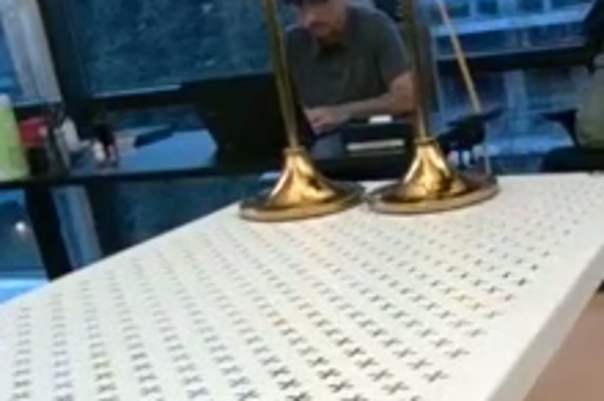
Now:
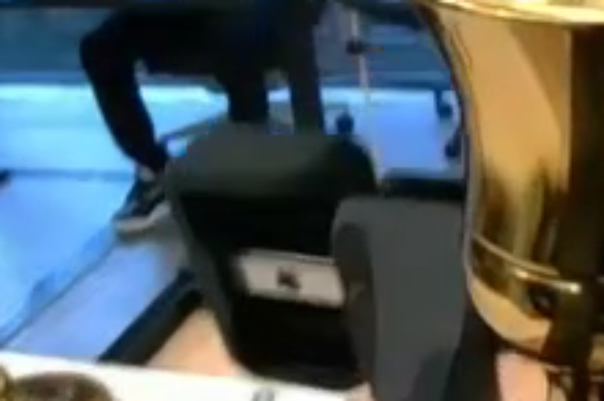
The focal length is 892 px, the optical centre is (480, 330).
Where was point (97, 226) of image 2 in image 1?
hidden
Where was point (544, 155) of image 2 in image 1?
moved
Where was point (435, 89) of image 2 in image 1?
hidden
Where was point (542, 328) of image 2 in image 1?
moved
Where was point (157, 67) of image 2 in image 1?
hidden
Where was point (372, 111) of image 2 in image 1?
hidden
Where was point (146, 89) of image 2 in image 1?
hidden
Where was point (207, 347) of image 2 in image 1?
hidden
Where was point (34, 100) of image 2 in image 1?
hidden
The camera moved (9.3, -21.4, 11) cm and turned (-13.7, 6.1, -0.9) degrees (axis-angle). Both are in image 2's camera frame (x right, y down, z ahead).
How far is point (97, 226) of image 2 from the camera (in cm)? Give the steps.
Match in image 1: hidden, so can't triangulate
Depth ≈ 274.3 cm
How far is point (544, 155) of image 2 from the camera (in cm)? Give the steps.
Match in image 1: it moved, so can't triangulate
Depth ≈ 7.4 cm
